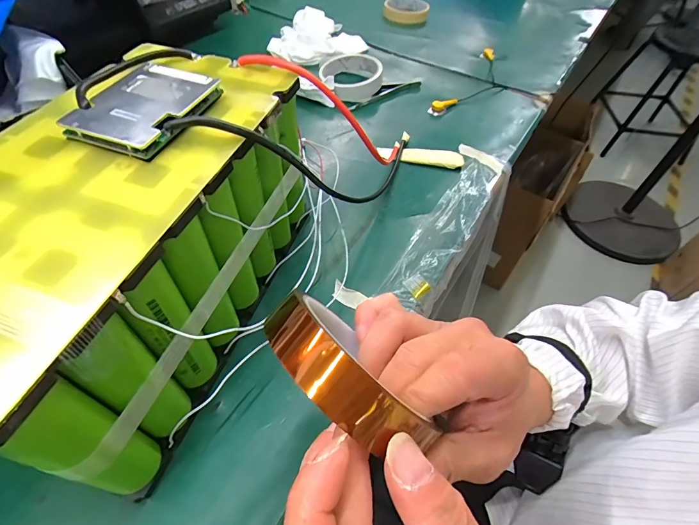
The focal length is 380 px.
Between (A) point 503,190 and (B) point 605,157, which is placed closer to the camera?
(A) point 503,190

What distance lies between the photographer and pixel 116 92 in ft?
0.782

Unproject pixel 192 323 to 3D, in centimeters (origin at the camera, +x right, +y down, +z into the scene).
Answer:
(-9.8, 3.8, 23.9)

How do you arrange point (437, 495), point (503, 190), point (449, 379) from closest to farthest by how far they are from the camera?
point (437, 495) → point (449, 379) → point (503, 190)

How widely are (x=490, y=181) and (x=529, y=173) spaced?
0.759 meters

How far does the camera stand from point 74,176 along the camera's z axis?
20.7 centimetres

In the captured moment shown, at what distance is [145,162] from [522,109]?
1.647ft

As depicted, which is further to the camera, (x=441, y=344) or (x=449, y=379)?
(x=441, y=344)

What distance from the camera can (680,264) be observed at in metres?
1.143

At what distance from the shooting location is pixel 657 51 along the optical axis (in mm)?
1633

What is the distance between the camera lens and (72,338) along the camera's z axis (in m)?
0.151

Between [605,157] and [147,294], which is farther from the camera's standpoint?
[605,157]

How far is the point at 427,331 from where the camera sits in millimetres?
200

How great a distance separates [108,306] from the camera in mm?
164

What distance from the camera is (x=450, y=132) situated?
49.1 cm

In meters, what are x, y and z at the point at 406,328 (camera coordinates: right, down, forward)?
(0.029, 0.033, 0.193)

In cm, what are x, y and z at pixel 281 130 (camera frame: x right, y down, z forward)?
(-5.3, -10.2, 29.4)

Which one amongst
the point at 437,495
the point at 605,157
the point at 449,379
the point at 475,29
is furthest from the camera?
the point at 605,157

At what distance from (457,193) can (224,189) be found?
0.895 feet

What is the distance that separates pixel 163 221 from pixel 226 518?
185mm

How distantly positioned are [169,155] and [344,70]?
416 millimetres

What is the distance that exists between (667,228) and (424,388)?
162.4 cm

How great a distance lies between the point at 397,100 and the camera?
53.2 cm
